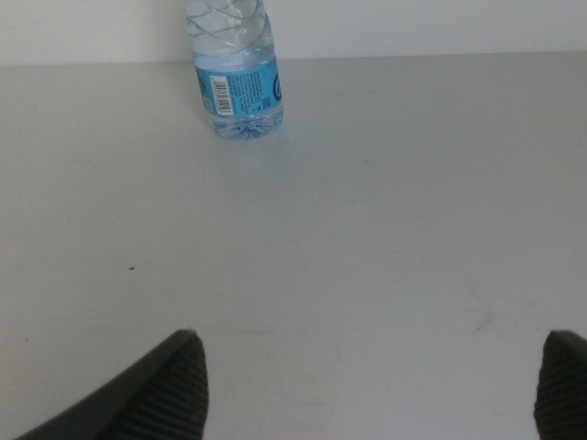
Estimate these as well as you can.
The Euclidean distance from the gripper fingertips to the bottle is 356 mm.
